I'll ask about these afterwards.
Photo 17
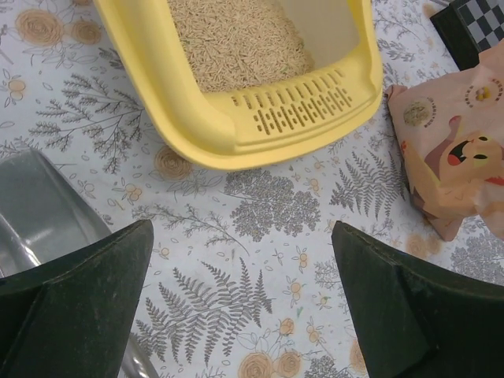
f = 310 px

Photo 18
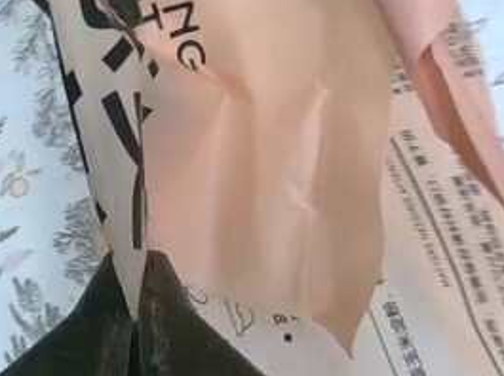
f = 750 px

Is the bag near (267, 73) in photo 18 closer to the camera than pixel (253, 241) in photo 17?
Yes

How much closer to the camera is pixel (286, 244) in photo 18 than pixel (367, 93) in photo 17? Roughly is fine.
173 millimetres

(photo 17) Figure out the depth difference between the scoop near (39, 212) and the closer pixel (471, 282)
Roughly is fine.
Approximately 185 millimetres

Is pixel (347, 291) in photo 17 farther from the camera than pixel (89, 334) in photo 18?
Yes

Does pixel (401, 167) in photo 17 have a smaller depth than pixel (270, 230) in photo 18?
No

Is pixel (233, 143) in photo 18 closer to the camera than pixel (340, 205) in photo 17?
Yes

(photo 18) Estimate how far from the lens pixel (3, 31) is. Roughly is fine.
Approximately 281 millimetres

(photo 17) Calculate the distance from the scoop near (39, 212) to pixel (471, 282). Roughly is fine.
Approximately 298 millimetres

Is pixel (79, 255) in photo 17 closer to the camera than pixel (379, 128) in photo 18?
Yes

